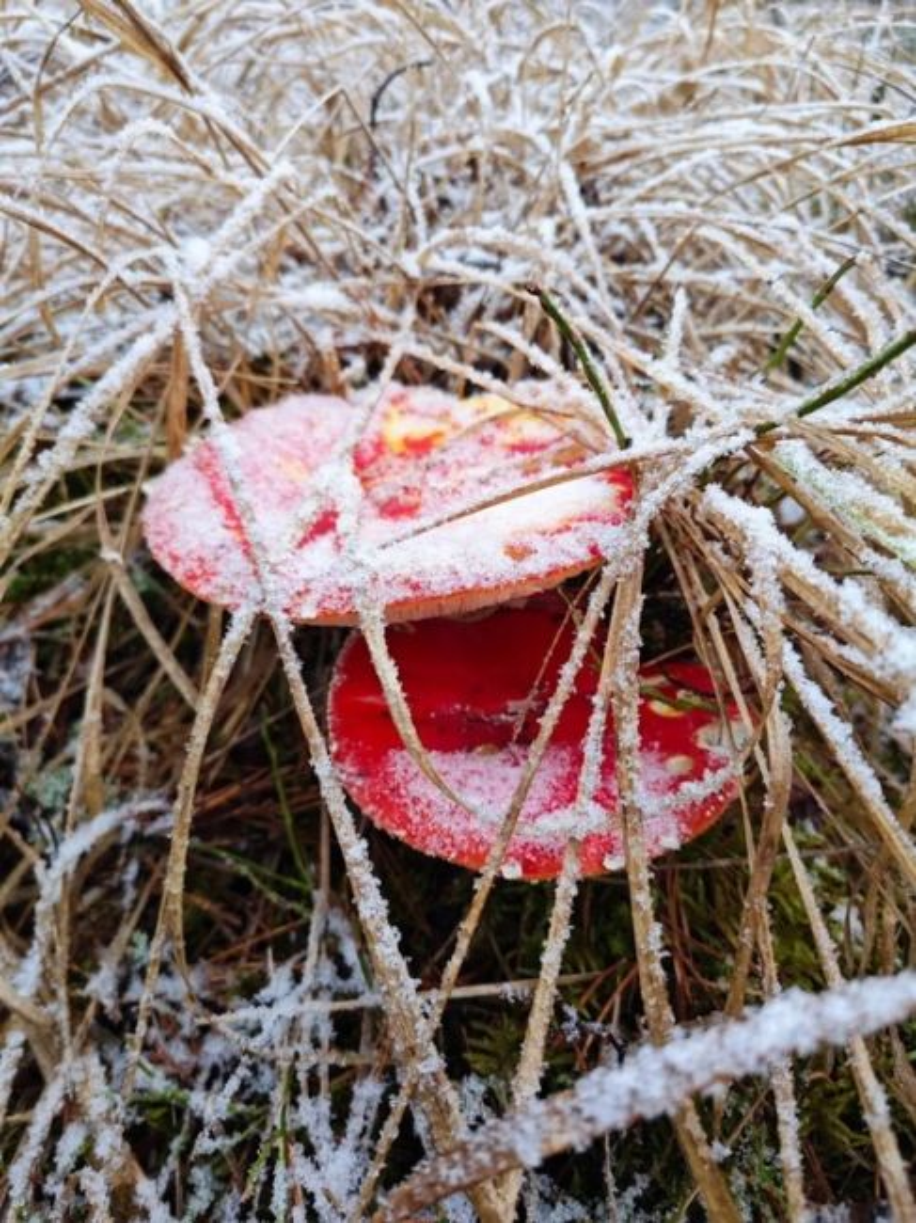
The longest side of the fly agaric mushroom at (388, 507) is approximately 11.5cm.
